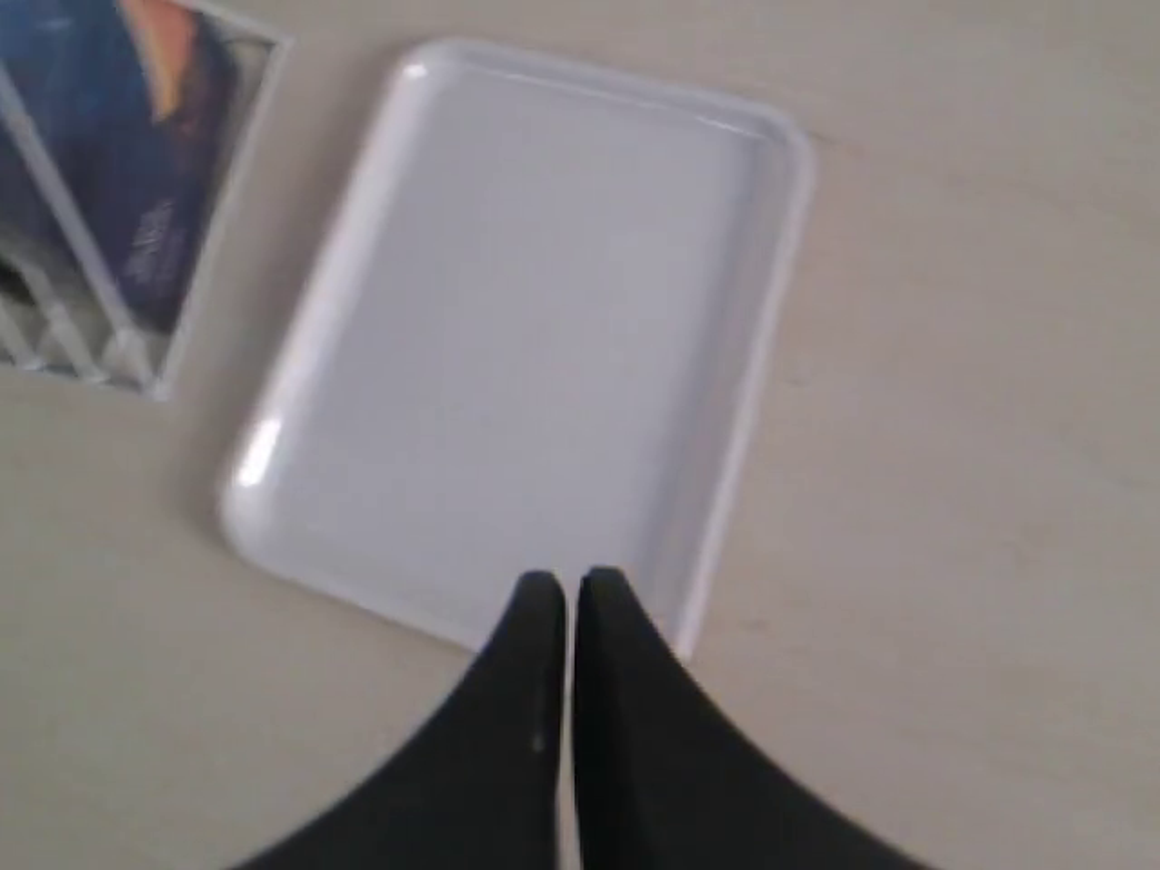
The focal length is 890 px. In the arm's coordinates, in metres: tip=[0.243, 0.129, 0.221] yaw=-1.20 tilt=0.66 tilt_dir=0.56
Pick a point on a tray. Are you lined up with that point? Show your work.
Tray: at (528, 327)
Spot straight below the gripper: (648, 658)
Offset right in the picture ~ -0.051 m
Offset up in the picture ~ 0.137 m
Picture right, in the arm's axes = (cos(yaw), sin(yaw)) = (cos(-1.20), sin(-1.20)) = (0.362, -0.932)
Picture up, in the arm's axes = (-sin(yaw), cos(yaw)) = (0.932, 0.362)
Move = offset right * picture right + offset up * picture up = -0.051 * (0.362, -0.932) + 0.137 * (0.932, 0.362) = (0.109, 0.097) m
Goal = tip + move = (0.243, 0.129) + (0.109, 0.097) = (0.352, 0.226) m
Distance to move = sqrt(0.109**2 + 0.097**2) = 0.146 m
Lined up (within 0.02 m)? 0.146 >= 0.02, so no
